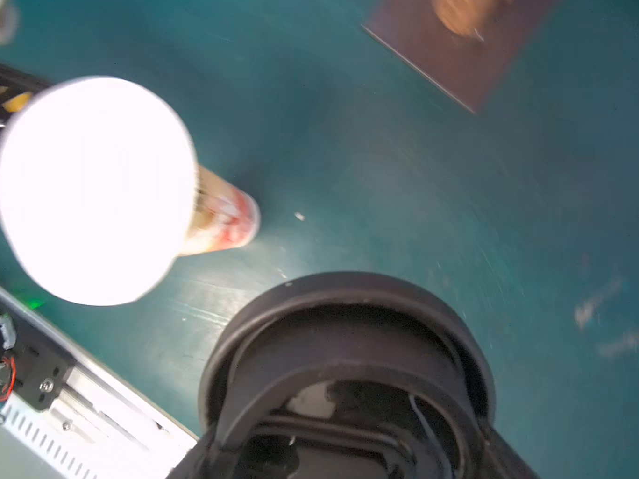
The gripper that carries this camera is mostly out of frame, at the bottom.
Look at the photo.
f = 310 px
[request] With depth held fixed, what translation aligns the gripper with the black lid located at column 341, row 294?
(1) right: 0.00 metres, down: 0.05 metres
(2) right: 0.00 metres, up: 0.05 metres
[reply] 2
